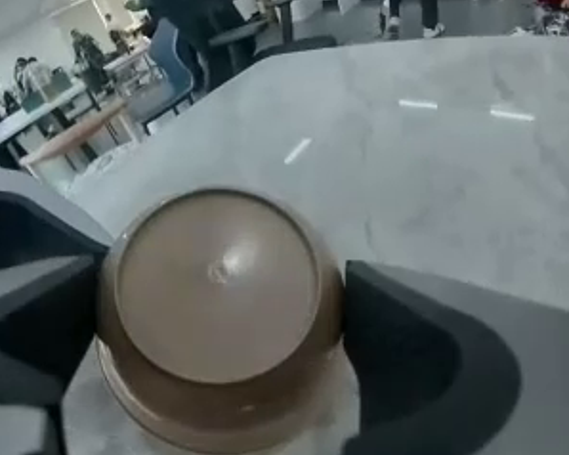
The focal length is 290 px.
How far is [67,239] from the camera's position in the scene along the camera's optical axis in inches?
5.20

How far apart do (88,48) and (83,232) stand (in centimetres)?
468.8

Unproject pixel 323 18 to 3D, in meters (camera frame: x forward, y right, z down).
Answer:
(2.953, 0.606, -2.489)

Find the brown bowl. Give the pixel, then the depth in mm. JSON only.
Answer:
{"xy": [222, 301], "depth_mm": 85}

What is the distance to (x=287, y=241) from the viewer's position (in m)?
0.093

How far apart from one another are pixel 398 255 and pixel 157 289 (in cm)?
12.6

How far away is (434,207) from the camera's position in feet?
0.568

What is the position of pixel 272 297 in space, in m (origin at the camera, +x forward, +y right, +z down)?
(0.088, -0.003, 0.020)

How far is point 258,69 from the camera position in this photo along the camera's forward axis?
396mm

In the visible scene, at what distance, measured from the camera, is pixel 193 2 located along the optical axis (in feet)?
3.040

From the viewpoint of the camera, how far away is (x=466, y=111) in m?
0.209

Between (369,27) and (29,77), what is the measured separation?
9.150 feet

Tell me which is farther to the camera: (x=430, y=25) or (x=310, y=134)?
(x=430, y=25)

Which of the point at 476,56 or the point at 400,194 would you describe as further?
the point at 476,56

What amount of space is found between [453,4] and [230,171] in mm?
3203

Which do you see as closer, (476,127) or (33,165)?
(476,127)

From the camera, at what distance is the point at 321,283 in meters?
0.093

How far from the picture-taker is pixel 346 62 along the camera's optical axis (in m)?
0.326
